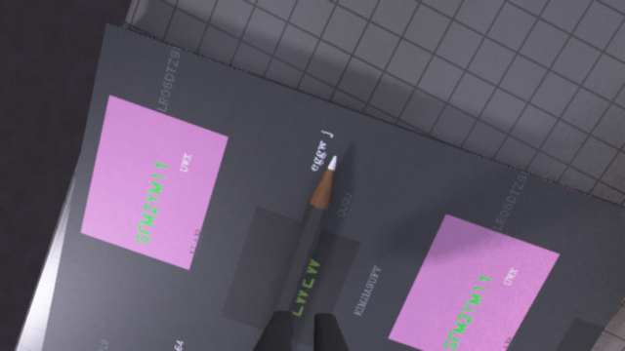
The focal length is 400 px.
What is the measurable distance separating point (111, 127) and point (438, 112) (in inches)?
4.63

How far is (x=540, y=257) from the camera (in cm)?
14.6

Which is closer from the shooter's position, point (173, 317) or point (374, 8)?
point (374, 8)

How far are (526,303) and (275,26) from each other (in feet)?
0.451

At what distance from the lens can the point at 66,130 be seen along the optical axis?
524mm

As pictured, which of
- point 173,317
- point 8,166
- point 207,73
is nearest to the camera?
point 207,73

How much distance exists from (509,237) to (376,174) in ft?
0.175

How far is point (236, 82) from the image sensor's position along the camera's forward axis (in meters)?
0.137

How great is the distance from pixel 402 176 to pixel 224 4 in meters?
0.087

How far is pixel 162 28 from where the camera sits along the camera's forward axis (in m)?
0.144

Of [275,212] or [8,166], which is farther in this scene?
[8,166]

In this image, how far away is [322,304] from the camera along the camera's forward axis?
15.6 centimetres

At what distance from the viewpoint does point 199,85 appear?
5.45 inches

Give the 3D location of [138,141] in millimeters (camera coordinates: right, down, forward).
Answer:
(-63, -12, 145)

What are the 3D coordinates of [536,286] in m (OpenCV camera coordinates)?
(0.083, 0.041, 0.149)

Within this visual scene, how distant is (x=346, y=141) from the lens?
140mm

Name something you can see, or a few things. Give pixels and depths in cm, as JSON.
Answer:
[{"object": "book", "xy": [238, 193], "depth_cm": 14.7}, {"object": "pencil", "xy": [304, 245], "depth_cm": 14.3}]

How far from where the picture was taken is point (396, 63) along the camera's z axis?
0.466ft
